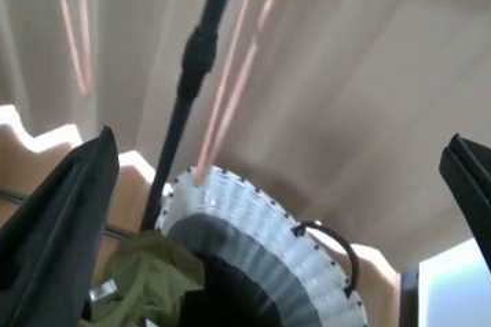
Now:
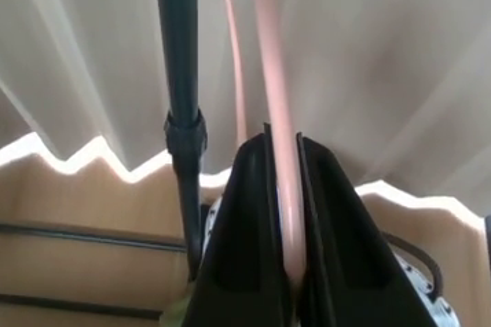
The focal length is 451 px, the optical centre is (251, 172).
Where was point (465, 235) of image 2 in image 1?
[383, 290]
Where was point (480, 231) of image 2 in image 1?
[396, 287]
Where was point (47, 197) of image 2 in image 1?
[7, 166]
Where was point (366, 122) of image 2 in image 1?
[315, 156]
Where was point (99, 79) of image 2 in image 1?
[99, 56]
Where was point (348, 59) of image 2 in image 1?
[311, 88]
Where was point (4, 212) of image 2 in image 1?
out of view
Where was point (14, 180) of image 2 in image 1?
out of view
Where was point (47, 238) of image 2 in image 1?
out of view
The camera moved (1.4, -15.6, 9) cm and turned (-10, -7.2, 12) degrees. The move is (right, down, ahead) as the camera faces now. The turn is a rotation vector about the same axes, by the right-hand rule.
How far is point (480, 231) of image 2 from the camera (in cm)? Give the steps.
Match in image 1: (396, 287)
Lens distortion: small
Corrected for the turn = (396, 287) rotated by (10, 7.2, -12) degrees = (470, 171)
Shift in y = 171 − 231 = -60 px
Pixels from centre = 171 − 172 = -1 px
Depth = (focal length × move down − pixels from centre × move ahead) ÷ shift = (451 × (-15.6) − (-1) × 9) ÷ (-60) = (-7035.6 − (-9)) ÷ (-60) = -7026.6 ÷ (-60) = 117.1 cm
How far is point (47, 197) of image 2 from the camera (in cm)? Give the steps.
Match in image 1: (7, 166)
Lens distortion: small
Corrected for the turn = (7, 166) rotated by (10, 7.2, -12) degrees = (70, 133)
Shift in y = 133 − 197 = -64 px
Pixels from centre = 133 − 172 = -39 px
Depth = (focal length × move down − pixels from centre × move ahead) ÷ shift = (451 × (-15.6) − (-39) × 9) ÷ (-64) = (-7035.6 − (-351)) ÷ (-64) = -6684.6 ÷ (-64) = 104.4 cm
